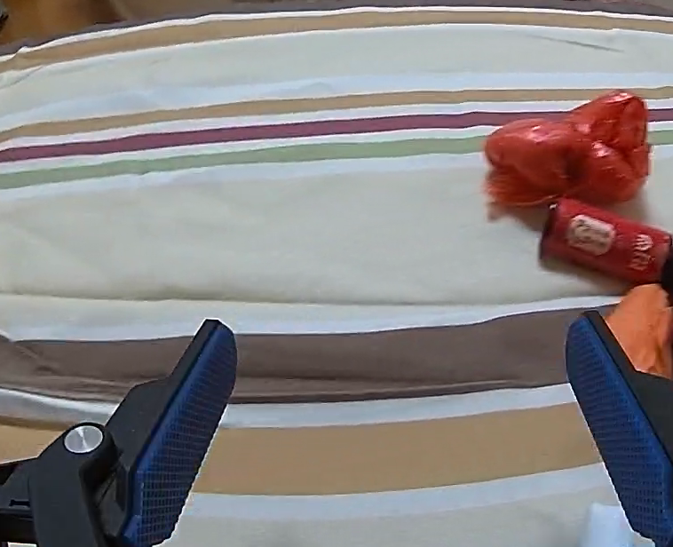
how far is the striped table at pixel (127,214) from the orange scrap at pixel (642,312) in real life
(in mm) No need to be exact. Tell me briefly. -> Approximately 219 millimeters.
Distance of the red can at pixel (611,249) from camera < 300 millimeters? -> Yes.
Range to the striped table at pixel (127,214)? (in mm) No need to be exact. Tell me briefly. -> Roughly 237 millimeters.
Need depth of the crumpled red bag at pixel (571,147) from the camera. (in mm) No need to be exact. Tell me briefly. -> Around 208 millimeters.
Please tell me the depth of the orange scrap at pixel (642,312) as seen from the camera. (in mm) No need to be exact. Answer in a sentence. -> Its depth is about 177 millimeters.
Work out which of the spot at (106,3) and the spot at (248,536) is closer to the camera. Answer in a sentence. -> That would be the spot at (248,536).
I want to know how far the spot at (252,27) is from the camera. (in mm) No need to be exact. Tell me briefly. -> Roughly 334 millimeters from the viewpoint.
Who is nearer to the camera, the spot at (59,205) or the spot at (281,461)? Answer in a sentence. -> That would be the spot at (281,461).
